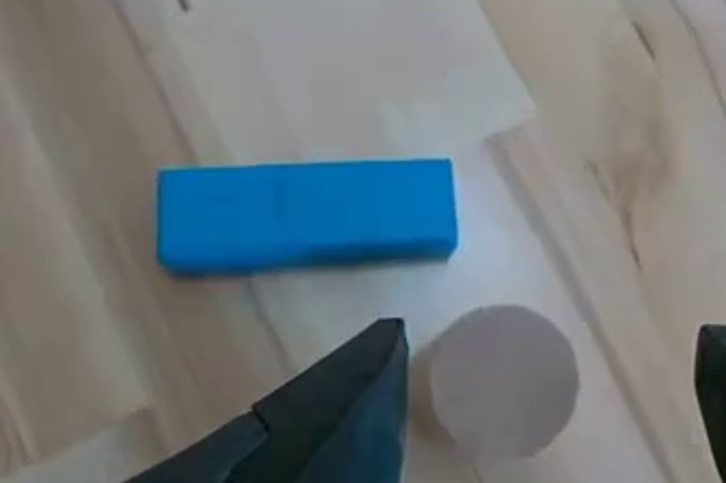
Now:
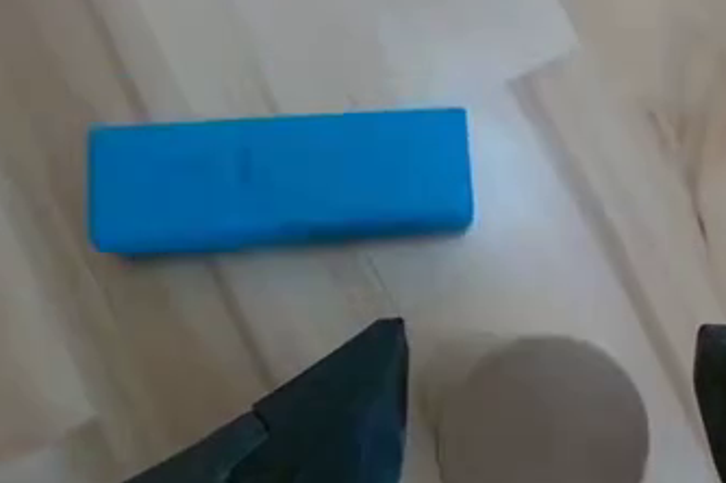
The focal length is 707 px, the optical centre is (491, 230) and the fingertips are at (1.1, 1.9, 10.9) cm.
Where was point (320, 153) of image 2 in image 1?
[339, 191]
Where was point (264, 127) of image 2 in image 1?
[293, 170]
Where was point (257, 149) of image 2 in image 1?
[288, 187]
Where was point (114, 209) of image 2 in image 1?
[176, 231]
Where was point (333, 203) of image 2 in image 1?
[349, 229]
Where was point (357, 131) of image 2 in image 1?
[366, 174]
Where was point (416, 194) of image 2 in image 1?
[413, 222]
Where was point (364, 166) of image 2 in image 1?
[373, 201]
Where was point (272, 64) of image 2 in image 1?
[297, 125]
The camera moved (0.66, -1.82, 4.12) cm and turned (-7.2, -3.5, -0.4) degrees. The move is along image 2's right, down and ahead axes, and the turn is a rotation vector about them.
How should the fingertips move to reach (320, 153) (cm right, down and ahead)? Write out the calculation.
In image 1: (339, 191)
Lens distortion: small
With the camera's turn undone = (339, 191) rotated by (7.2, 3.5, 0.4) degrees = (382, 101)
Parallax in x = 382 - 320 = 62 px
Pixels from centre = 382 - 491 = -109 px
Depth = (focal length * move right - pixels from centre * move ahead) / parallax = (707 * 0.66 - (-109) * 4.12) / 62 = (466.62 - (-449.08)) / 62 = 915.7 / 62 = 14.8 cm
Right of the camera = (x - centre x) * depth / focal length = (320 - 491) * 14.8 / 707 = -3.6 cm
Down from the camera = (y - centre y) * depth / focal length = (153 - 230) * 14.8 / 707 = -1.6 cm
Offset = (right, down, depth) - fingertips = (-3.6, -1.6, 14.8) - (1.1, 1.9, 10.9) = (-4.7, -3.5, 3.9) cm
If I closed now, would that point be between the fingertips? no
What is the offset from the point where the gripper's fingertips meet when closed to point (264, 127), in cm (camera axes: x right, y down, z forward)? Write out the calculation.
In image 1: (293, 170)
Lens distortion: small
With the camera's turn undone = (293, 170) rotated by (7.2, 3.5, 0.4) degrees = (336, 79)
Parallax in x = 336 - 264 = 72 px
Pixels from centre = 336 - 491 = -155 px
Depth = (focal length * move right - pixels from centre * move ahead) / parallax = (707 * 0.66 - (-155) * 4.12) / 72 = (466.62 - (-638.6)) / 72 = 1105.22 / 72 = 15.4 cm
Right of the camera = (x - centre x) * depth / focal length = (264 - 491) * 15.4 / 707 = -4.9 cm
Down from the camera = (y - centre y) * depth / focal length = (127 - 230) * 15.4 / 707 = -2.2 cm
Offset = (right, down, depth) - fingertips = (-4.9, -2.2, 15.4) - (1.1, 1.9, 10.9) = (-6.0, -4.1, 4.5) cm
If I closed now, would that point be between the fingertips? no
